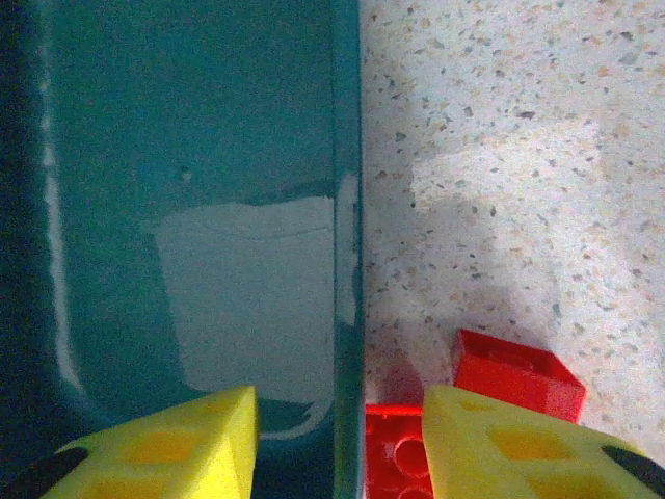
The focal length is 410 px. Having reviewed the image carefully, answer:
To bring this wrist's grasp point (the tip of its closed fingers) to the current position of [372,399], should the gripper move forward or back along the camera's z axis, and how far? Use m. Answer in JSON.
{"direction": "forward", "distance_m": 0.056}

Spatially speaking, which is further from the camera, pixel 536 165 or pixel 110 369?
pixel 110 369

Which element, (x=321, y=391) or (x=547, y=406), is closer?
(x=547, y=406)

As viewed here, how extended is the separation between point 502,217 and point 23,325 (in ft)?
0.634

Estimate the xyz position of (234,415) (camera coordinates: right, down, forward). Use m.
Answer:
(-0.018, 0.030, 0.075)

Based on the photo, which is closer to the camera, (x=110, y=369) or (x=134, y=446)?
(x=134, y=446)

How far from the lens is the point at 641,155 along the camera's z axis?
0.123 meters

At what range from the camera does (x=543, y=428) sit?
6.9 centimetres

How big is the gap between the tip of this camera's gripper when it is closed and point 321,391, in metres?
0.061

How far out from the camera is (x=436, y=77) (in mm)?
137

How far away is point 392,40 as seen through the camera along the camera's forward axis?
0.458 ft

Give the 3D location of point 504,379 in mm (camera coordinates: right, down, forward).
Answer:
(46, 34, 108)

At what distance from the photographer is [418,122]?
0.456ft

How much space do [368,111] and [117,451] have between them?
123mm

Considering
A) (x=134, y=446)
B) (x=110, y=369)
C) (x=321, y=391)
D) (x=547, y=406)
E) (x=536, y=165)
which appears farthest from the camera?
(x=110, y=369)

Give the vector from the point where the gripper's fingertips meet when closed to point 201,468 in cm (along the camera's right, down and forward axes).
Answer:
(-2.1, -0.3, -3.4)

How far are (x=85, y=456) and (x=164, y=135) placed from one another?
0.130 m

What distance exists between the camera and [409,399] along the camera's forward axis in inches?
5.72

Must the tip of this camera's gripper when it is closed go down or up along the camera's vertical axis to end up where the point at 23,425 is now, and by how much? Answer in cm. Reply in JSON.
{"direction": "down", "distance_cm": 3.6}

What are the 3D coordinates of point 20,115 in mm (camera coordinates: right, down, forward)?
(-131, -57, 168)

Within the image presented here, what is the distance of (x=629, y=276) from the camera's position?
0.125 meters

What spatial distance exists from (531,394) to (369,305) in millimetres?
59

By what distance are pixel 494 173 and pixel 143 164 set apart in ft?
0.440

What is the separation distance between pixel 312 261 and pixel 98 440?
0.310 feet

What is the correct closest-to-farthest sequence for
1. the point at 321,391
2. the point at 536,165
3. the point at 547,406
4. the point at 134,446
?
the point at 134,446, the point at 547,406, the point at 536,165, the point at 321,391

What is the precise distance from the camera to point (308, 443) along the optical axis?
0.152 m

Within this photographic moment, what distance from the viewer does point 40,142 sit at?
172 mm
